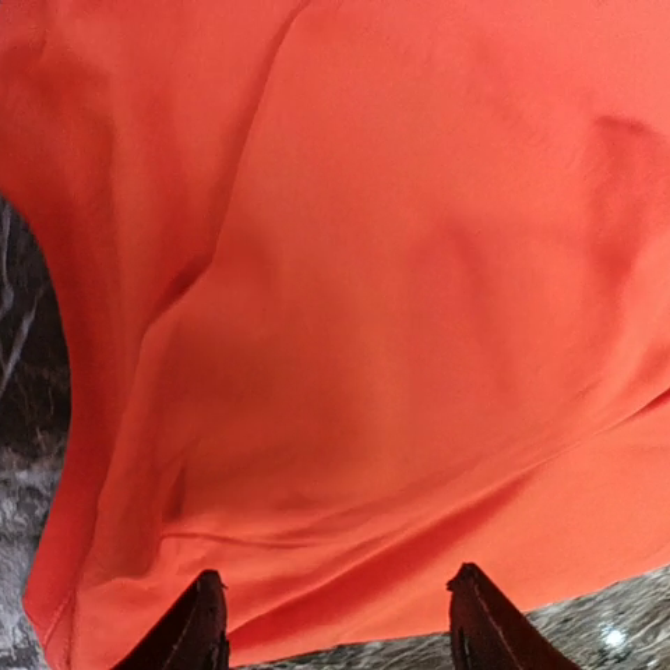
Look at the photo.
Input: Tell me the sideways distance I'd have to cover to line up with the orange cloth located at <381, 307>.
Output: 1.2 centimeters right or so.
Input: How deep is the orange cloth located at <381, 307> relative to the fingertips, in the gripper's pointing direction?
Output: About 5.9 centimeters.
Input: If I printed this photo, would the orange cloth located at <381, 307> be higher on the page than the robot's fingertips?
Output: Yes.
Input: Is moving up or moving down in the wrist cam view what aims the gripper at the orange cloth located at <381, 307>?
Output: Up from the camera's view.
